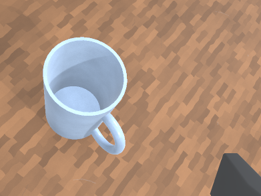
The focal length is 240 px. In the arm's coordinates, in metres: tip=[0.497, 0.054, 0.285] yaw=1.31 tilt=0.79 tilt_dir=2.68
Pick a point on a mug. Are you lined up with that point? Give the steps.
Mug: pixel (84, 89)
Where the gripper would land if it went straight down: (66, 180)
Offset right in the picture ~ 0.016 m
Offset up in the picture ~ 0.115 m
Picture right, in the arm's axes = (cos(yaw), sin(yaw)) = (cos(1.31), sin(1.31)) = (0.258, 0.966)
Picture up, in the arm's axes = (-sin(yaw), cos(yaw)) = (-0.966, 0.258)
Move = offset right * picture right + offset up * picture up = 0.016 * (0.258, 0.966) + 0.115 * (-0.966, 0.258) = (-0.107, 0.045) m
Target = tip + move = (0.497, 0.054) + (-0.107, 0.045) = (0.390, 0.099) m
Distance to move = sqrt((-0.107)**2 + 0.045**2) = 0.116 m
Lined up (within 0.02 m)? 0.116 >= 0.02, so no
